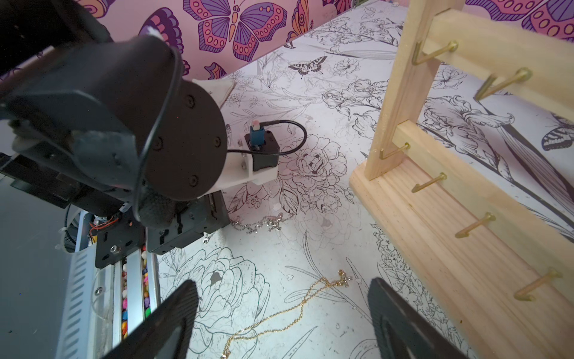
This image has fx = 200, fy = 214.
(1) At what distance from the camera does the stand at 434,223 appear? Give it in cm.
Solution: roughly 22.1 cm
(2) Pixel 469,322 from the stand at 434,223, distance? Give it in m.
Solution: roughly 0.084 m
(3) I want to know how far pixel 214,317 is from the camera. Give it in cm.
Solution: roughly 22.9 cm
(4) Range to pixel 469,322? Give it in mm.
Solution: roughly 174 mm
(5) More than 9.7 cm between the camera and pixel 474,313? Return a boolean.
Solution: true
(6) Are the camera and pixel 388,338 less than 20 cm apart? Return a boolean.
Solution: true
